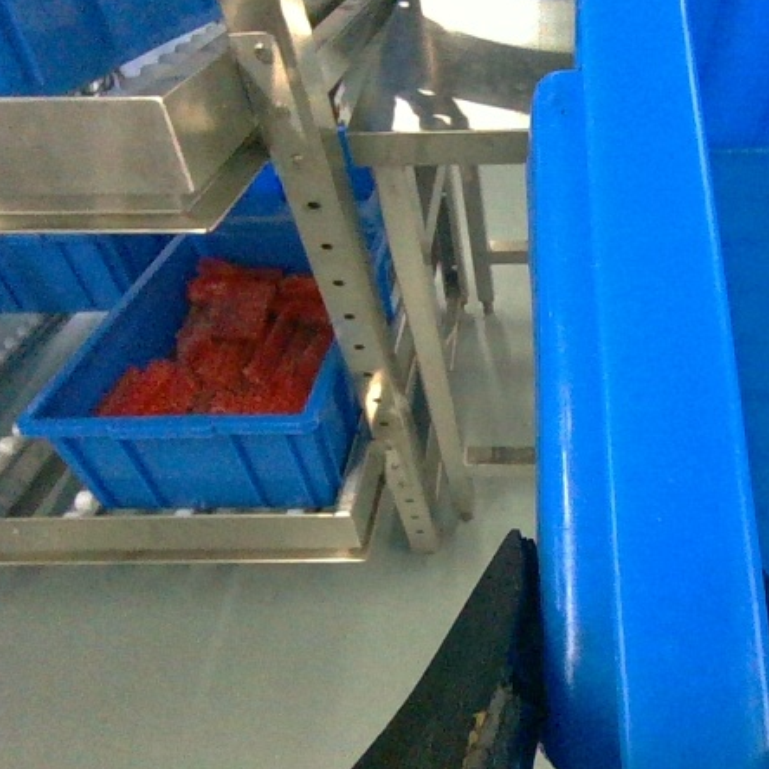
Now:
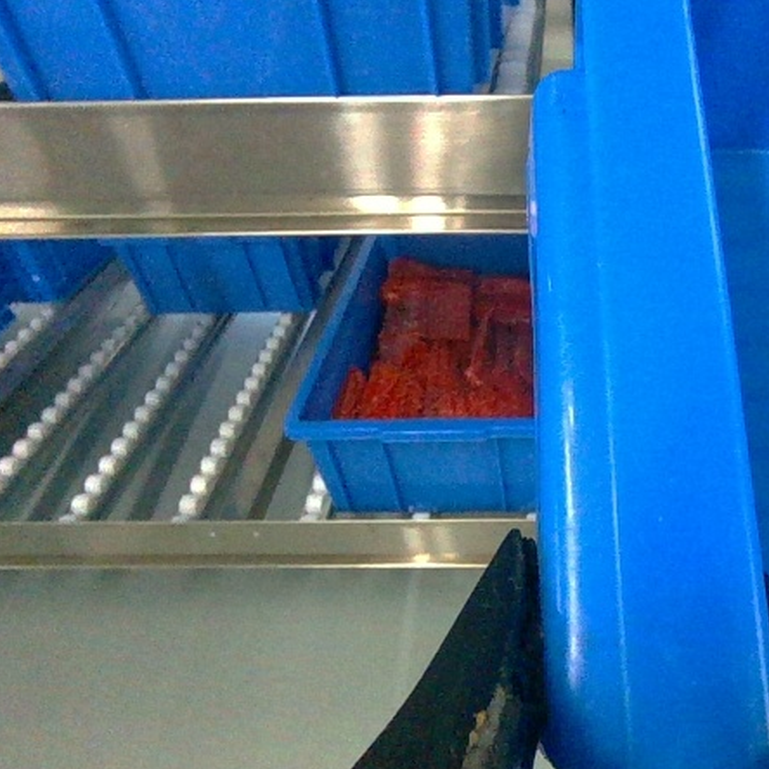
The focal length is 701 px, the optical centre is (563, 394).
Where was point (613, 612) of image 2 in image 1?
moved
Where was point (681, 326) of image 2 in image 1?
moved
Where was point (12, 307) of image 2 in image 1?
out of view
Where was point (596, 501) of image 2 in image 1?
moved
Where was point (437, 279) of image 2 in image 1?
[245, 278]
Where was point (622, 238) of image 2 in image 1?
moved
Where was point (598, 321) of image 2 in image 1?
moved
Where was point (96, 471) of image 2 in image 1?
out of view
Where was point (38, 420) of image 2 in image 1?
out of view
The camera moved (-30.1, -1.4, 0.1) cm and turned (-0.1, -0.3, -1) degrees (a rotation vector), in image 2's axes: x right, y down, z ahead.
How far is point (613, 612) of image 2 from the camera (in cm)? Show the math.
In image 1: it moved, so can't triangulate
Depth ≈ 7.0 cm
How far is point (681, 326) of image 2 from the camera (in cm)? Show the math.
In image 1: it moved, so can't triangulate
Depth ≈ 7.7 cm
